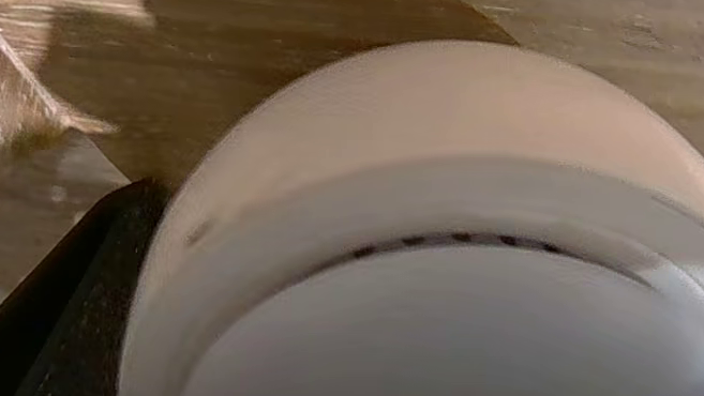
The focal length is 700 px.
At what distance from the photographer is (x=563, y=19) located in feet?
0.350

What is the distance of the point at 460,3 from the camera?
4.19 inches

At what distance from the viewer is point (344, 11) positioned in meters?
0.108

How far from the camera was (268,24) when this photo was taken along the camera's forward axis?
0.362 ft

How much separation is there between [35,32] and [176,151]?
0.093 feet

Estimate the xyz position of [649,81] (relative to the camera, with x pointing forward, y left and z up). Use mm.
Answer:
(111, -48, 19)

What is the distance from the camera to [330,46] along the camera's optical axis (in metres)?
0.112

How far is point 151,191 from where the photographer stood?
0.127 meters

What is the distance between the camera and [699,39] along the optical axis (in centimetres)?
10.7

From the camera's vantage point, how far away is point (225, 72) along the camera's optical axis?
4.54 inches

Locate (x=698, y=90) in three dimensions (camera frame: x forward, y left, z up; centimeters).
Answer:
(11.2, -5.6, 1.7)

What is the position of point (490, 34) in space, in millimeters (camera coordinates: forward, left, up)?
(109, -22, 25)

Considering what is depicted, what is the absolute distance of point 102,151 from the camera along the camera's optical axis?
0.410 ft
